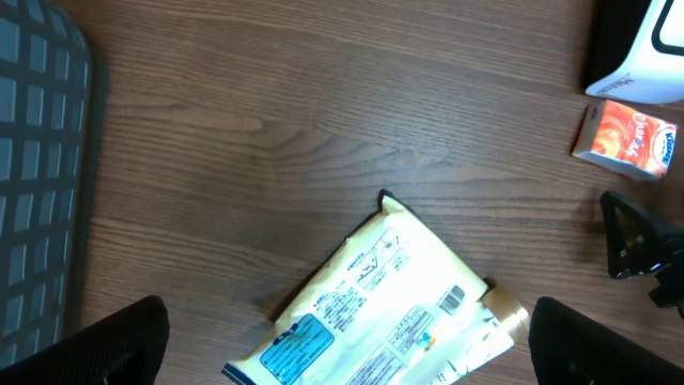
### Could you estimate how far the orange packet is from the fingertips of the gripper?
about 34.9 cm

